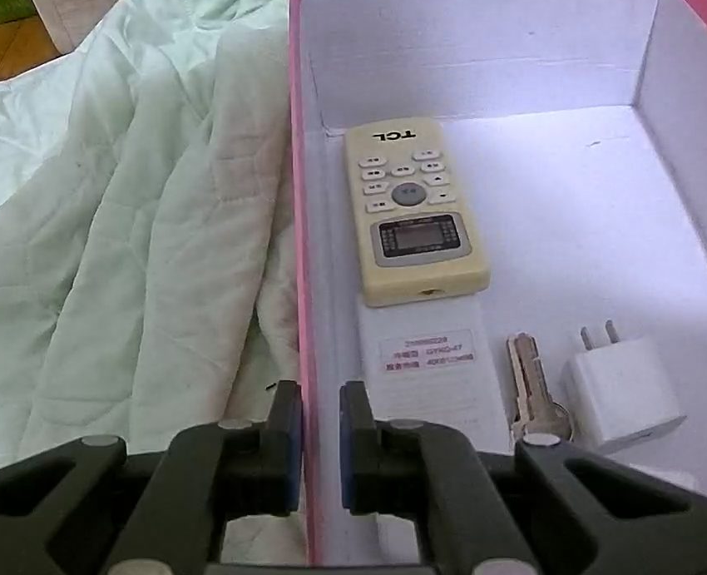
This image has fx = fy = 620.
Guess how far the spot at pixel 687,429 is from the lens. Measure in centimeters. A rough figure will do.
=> 23
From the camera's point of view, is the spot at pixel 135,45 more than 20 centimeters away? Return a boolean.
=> true
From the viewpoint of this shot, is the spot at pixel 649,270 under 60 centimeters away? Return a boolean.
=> true
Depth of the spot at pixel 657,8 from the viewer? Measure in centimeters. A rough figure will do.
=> 28
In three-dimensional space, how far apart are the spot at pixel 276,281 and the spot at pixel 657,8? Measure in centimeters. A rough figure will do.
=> 25
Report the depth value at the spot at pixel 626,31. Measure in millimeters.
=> 297
